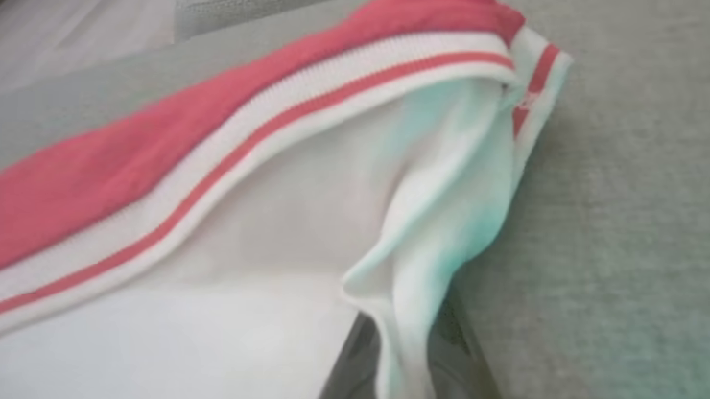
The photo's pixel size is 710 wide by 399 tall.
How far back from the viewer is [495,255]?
0.333ft

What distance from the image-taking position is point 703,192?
96mm

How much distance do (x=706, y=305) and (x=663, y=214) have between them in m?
0.023

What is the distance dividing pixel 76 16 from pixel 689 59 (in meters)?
2.013

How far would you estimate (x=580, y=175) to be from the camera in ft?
0.360

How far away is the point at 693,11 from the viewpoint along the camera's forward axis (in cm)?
14.3

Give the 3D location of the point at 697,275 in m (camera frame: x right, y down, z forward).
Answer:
(0.066, 0.014, 0.084)

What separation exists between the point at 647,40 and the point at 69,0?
2.243 meters

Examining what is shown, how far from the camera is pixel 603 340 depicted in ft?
0.268

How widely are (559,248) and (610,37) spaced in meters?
0.085

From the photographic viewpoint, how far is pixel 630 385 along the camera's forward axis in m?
0.075

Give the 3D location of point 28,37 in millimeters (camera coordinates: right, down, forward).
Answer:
(-1106, -545, 1767)

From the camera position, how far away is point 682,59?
12.8cm

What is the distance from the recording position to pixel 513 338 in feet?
0.287

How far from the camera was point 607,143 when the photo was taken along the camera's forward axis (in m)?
0.114

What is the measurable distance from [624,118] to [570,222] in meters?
0.038

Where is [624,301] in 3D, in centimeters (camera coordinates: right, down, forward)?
(5.2, 2.0, 8.5)
